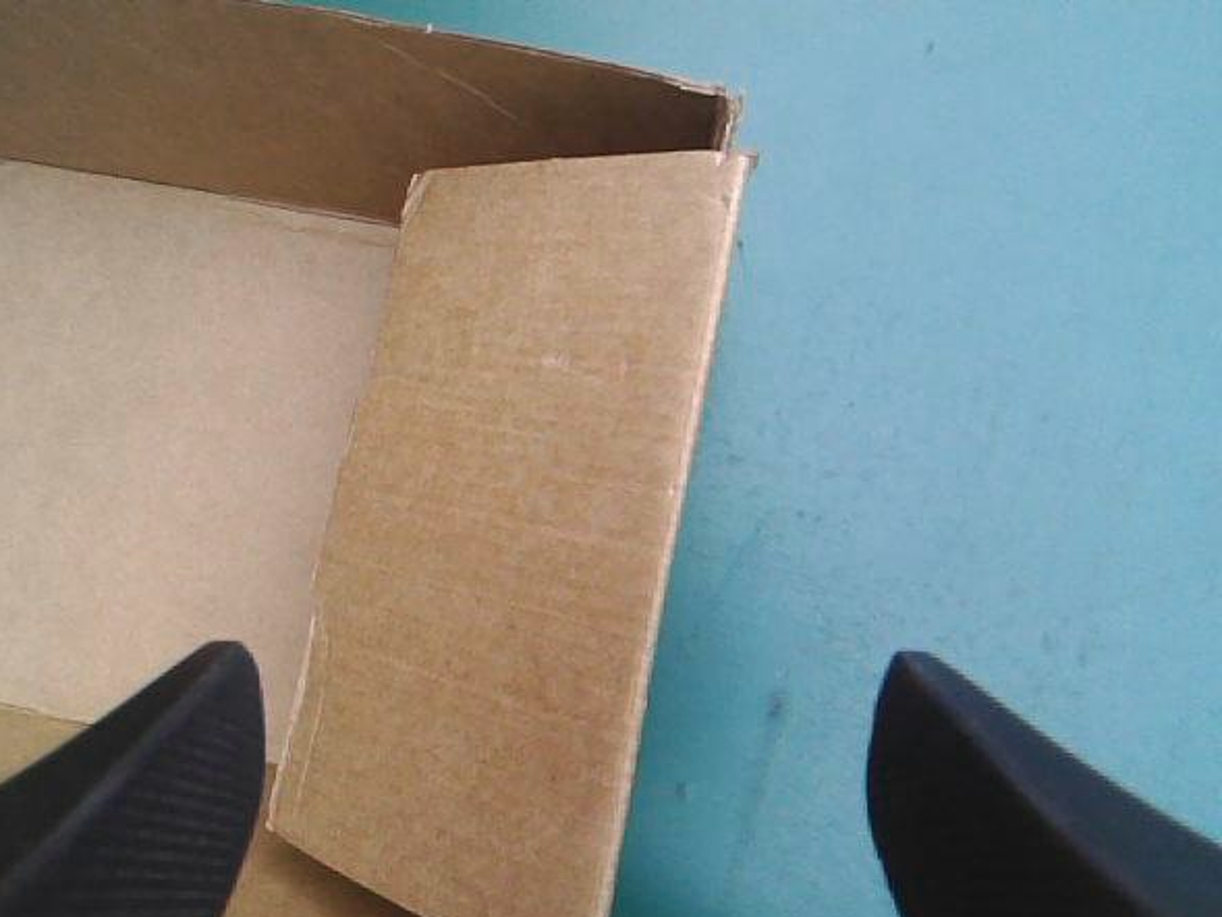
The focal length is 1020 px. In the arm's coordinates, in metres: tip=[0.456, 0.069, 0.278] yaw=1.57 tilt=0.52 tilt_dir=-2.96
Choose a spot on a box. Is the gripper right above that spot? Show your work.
Box: pixel (306, 320)
Where the gripper would land: (597, 680)
Error right in the image: about -0.105 m
Error up in the image: about 0.105 m
Image right, in the arm's axes = (cos(yaw), sin(yaw)) = (cos(1.57), sin(1.57)) = (0.001, 1.000)
Image up, in the arm's axes = (-sin(yaw), cos(yaw)) = (-1.000, 0.001)
Move = error right * image right + error up * image up = -0.105 * (0.001, 1.000) + 0.105 * (-1.000, 0.001) = (-0.105, -0.105) m
Goal = tip + move = (0.456, 0.069) + (-0.105, -0.105) = (0.351, -0.036) m
Distance to move = sqrt((-0.105)^2 + (-0.105)^2) = 0.148 m
Lined up (within 0.02 m)? 0.148 >= 0.02, so no
